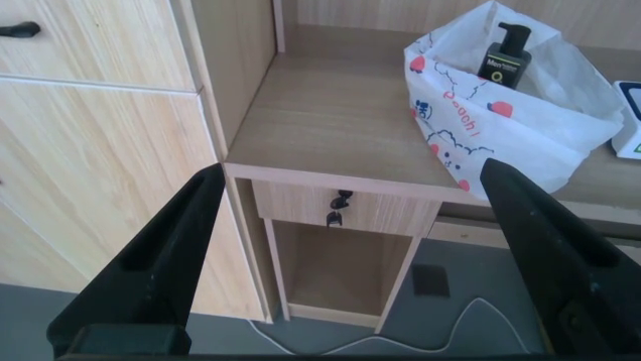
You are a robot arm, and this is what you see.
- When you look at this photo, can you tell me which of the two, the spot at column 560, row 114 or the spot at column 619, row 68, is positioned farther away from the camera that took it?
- The spot at column 619, row 68
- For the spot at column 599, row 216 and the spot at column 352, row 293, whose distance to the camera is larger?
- The spot at column 352, row 293
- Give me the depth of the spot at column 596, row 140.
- 37.6 centimetres
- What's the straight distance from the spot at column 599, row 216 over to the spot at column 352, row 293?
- 59.3 centimetres
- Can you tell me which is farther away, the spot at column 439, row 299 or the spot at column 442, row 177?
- The spot at column 439, row 299
